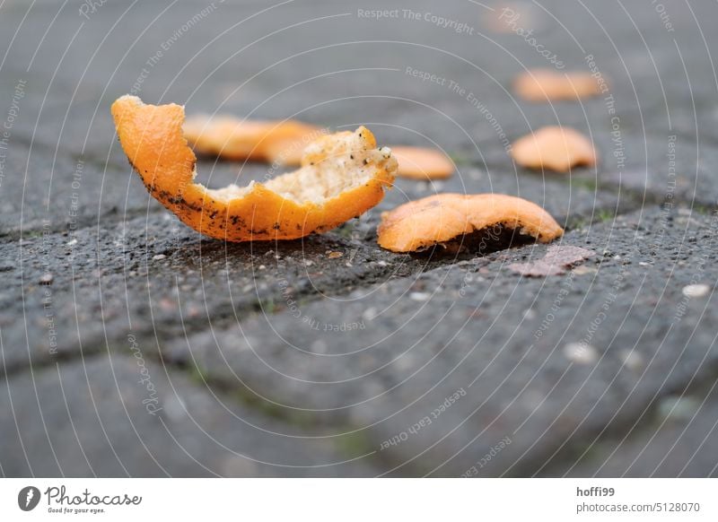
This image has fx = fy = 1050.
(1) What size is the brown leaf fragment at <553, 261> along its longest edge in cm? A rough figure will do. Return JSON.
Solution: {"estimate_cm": 2}
